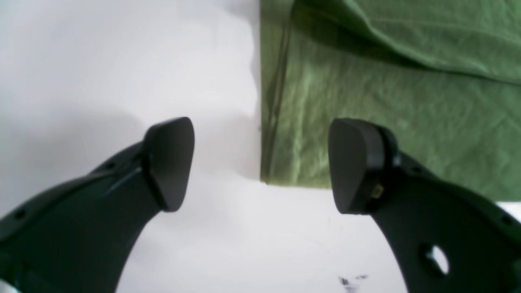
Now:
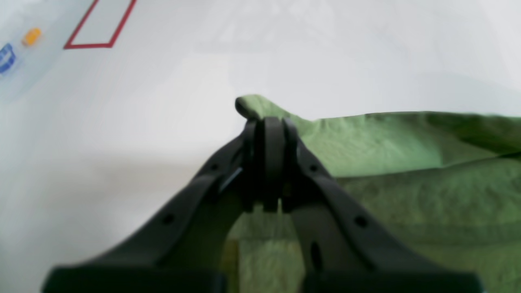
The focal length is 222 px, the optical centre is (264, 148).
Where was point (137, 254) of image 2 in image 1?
on the gripper
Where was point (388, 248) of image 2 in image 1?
on the gripper
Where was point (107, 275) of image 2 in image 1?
on the gripper
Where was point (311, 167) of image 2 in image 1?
on the gripper
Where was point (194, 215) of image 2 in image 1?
on the gripper
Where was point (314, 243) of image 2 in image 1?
on the gripper
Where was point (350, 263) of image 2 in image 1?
on the gripper
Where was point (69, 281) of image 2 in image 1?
on the gripper
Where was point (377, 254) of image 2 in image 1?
on the gripper
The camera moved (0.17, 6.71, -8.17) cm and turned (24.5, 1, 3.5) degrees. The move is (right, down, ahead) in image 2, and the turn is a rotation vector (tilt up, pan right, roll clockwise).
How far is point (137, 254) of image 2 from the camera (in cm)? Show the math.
Match in image 1: it moves with the camera, so can't triangulate
Depth ≈ 5.2 cm
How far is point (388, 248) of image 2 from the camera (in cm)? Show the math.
Match in image 1: it moves with the camera, so can't triangulate
Depth ≈ 5.5 cm
